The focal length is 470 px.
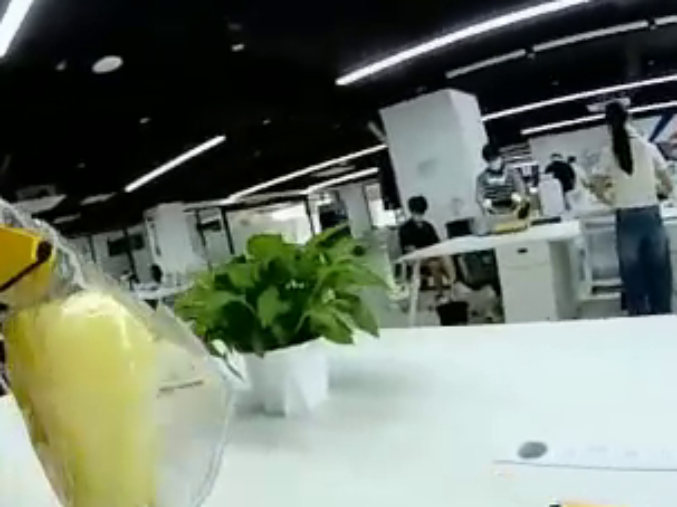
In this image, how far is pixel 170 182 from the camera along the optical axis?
5.581 meters

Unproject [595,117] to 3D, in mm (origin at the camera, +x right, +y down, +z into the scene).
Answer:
(3790, -2053, 5957)

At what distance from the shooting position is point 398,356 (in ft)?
3.391

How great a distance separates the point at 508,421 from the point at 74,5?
3.060 m

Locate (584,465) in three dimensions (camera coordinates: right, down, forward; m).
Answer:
(0.291, 0.227, 0.445)

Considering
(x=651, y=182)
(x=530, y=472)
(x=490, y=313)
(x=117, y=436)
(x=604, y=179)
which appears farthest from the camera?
(x=490, y=313)

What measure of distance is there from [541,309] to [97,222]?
5.192 metres

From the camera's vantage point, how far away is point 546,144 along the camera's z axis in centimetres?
633.9

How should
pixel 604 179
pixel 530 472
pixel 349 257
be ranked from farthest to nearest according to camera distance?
1. pixel 604 179
2. pixel 349 257
3. pixel 530 472

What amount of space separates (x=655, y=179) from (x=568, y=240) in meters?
0.868

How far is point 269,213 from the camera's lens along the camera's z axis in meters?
5.869

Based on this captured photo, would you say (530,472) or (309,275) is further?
(309,275)

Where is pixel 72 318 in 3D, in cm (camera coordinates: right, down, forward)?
(-7.6, 1.7, 11.9)

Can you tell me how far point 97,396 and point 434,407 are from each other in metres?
0.672

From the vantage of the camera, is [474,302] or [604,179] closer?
[604,179]

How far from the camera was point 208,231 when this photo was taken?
5703 millimetres

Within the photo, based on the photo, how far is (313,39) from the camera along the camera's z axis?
3.668 metres

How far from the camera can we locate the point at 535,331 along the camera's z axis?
3.220ft

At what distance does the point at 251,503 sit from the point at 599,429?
18.07 inches

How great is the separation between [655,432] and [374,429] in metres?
0.414

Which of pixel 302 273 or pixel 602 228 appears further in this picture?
pixel 602 228

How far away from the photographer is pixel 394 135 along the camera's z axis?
5.979 metres

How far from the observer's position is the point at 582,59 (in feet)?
16.676
